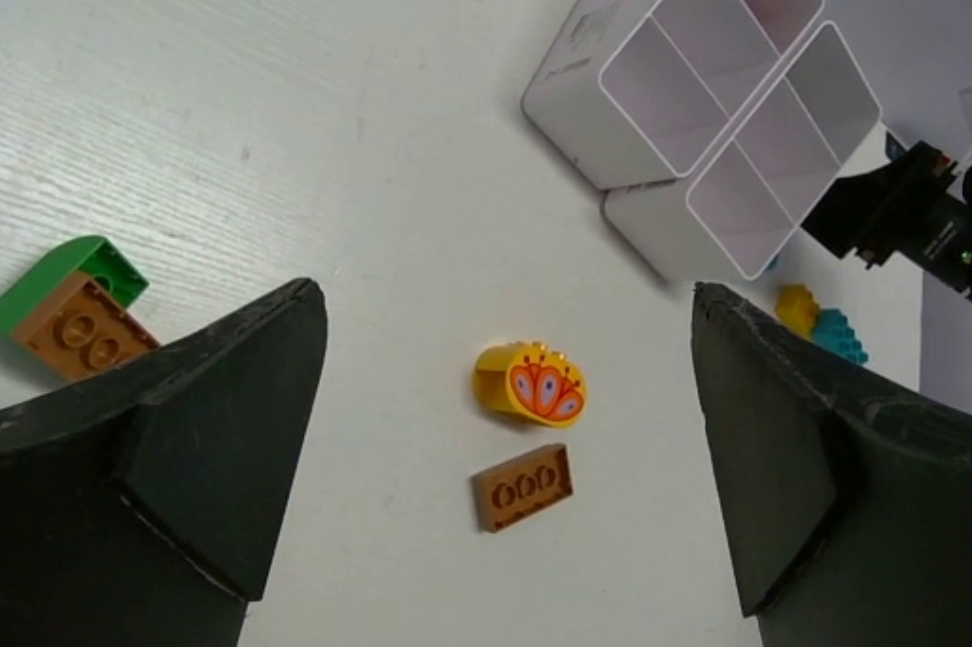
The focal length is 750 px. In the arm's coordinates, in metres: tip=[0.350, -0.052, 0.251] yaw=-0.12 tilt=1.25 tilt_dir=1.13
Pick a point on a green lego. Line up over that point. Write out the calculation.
Green lego: at (95, 256)
Where the gripper would land: (147, 345)
Gap right in the image ~ -0.031 m
Gap up in the image ~ 0.032 m
Image right, in the arm's axes = (cos(yaw), sin(yaw)) = (cos(-0.12), sin(-0.12)) = (0.993, -0.120)
Image up, in the arm's axes = (-sin(yaw), cos(yaw)) = (0.120, 0.993)
Move = gap right * image right + gap up * image up = -0.031 * (0.993, -0.120) + 0.032 * (0.120, 0.993) = (-0.027, 0.035) m
New position = tip + move = (0.350, -0.052) + (-0.027, 0.035) = (0.323, -0.017) m
Distance to move = sqrt((-0.027)**2 + 0.035**2) = 0.044 m
Lined up to begin with (within 0.02 m)? 0.044 >= 0.02, so no
